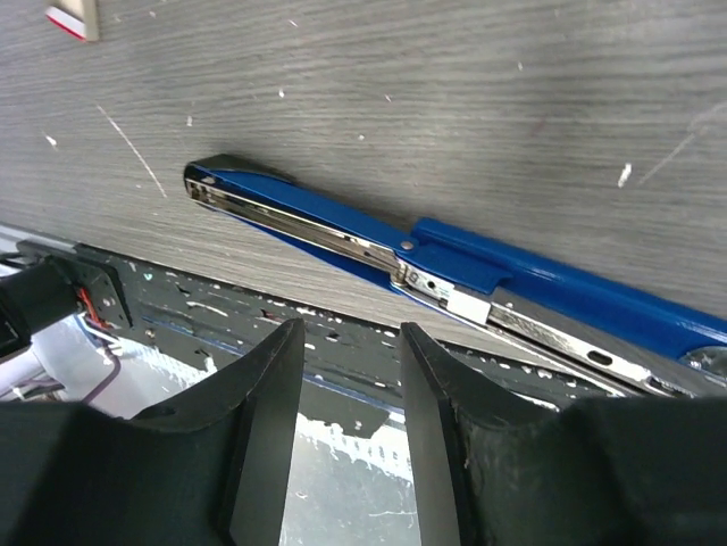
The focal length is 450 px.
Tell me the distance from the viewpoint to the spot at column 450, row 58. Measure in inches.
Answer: Somewhere near 6.8 in.
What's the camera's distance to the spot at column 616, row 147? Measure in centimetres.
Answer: The depth is 15.6 cm.
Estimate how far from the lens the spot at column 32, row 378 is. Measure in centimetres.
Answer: I'd estimate 69.3 cm.
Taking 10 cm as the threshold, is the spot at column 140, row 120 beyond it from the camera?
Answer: yes
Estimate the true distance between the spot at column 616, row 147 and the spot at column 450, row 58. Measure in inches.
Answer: I get 2.7 in.
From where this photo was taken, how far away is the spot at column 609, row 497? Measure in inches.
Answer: Depth: 1.3 in.
